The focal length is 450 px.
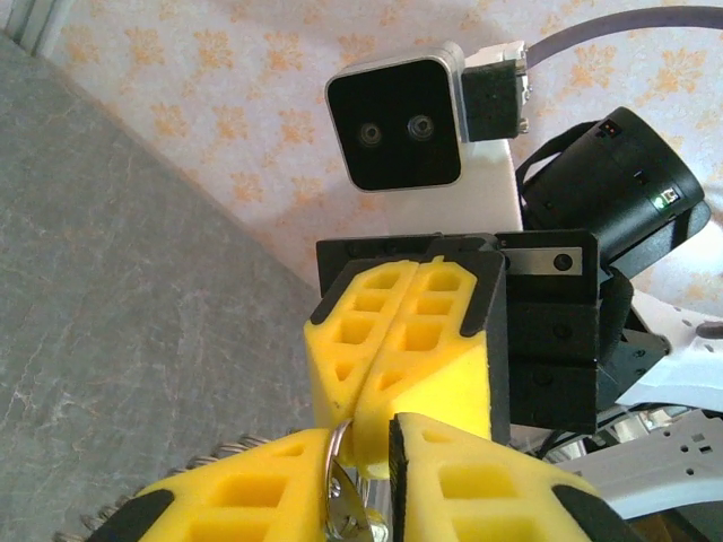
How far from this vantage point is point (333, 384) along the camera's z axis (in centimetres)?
10.2

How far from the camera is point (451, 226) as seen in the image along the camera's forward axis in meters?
0.17

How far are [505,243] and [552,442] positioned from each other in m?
0.72

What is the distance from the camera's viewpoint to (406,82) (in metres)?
0.14

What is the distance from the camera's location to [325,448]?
0.08 meters

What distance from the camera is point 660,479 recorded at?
1.306 feet

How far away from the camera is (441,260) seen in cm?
13.8

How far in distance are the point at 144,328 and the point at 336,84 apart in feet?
1.25

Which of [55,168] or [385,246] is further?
[55,168]

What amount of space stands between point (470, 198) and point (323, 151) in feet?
1.61

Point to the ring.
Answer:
(333, 449)

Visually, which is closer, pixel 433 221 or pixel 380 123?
pixel 380 123

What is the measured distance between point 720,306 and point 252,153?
716mm

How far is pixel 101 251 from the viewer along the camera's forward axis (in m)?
0.46

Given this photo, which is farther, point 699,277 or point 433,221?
point 699,277

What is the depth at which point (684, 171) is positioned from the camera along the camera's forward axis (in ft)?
0.61

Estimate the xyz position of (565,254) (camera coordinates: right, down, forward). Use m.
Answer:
(0.071, -0.006, 0.150)

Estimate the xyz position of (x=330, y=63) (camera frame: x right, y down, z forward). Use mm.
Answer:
(-32, -264, 561)

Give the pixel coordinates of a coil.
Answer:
(220,454)
